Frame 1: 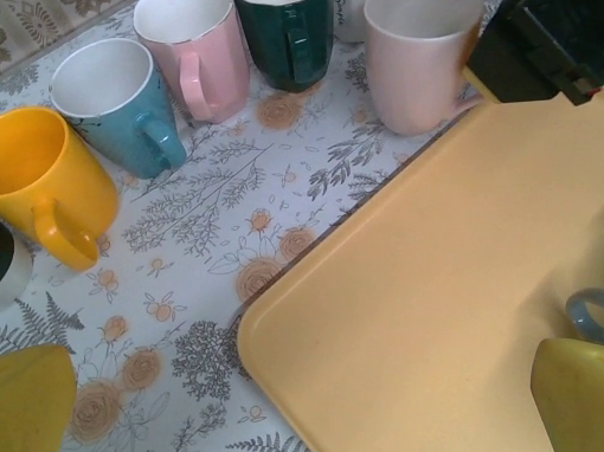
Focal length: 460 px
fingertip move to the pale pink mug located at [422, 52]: Right by 8.1 cm, up by 2.5 cm, forward by 23.8 cm.
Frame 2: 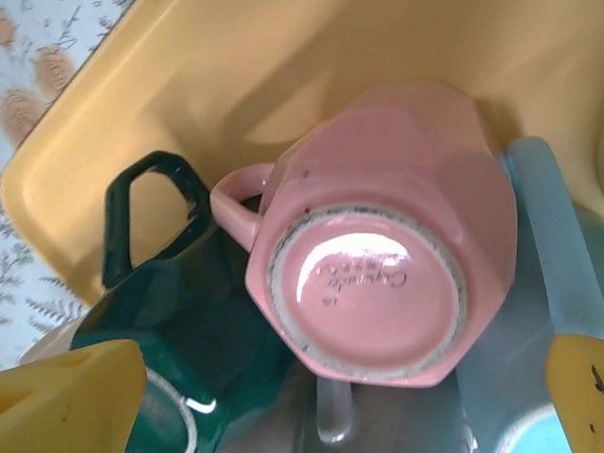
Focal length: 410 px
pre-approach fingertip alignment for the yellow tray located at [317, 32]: Left by 1.0 cm, up by 6.3 cm.
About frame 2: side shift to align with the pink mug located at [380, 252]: Right by 0.8 cm.
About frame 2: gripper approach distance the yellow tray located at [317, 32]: 12.9 cm.
